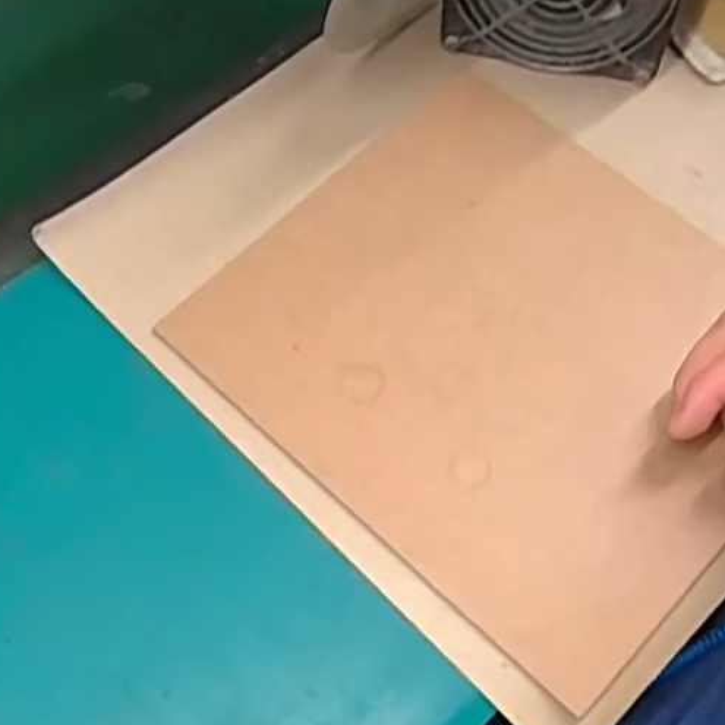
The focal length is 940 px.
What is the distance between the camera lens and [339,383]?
0.44 metres

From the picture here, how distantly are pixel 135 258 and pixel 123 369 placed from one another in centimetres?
5.9

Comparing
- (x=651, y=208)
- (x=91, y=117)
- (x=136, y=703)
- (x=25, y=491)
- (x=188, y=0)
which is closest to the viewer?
(x=136, y=703)

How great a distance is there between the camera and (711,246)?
0.47 meters

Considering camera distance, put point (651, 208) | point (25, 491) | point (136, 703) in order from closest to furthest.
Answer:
point (136, 703)
point (25, 491)
point (651, 208)

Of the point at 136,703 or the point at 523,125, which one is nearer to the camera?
the point at 136,703

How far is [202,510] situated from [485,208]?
20.4 centimetres

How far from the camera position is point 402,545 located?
0.40m

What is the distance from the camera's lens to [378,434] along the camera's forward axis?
1.388ft

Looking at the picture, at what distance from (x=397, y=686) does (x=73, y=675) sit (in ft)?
0.43

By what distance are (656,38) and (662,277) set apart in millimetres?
129

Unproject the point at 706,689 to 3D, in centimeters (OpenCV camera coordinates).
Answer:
(19.4, 18.4, 51.0)

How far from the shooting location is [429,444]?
1.381ft

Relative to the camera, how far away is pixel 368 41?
51.9 cm

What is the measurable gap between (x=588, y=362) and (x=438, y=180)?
124mm

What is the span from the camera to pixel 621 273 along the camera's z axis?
18.26 inches

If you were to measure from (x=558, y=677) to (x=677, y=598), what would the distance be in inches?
2.39

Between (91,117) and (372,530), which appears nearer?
(372,530)

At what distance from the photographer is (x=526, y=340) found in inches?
17.58

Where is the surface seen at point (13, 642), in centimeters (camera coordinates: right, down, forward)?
(-14.2, 11.5, 39.1)

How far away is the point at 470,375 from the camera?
1.436ft

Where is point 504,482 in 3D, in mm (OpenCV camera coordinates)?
(63, 53, 411)
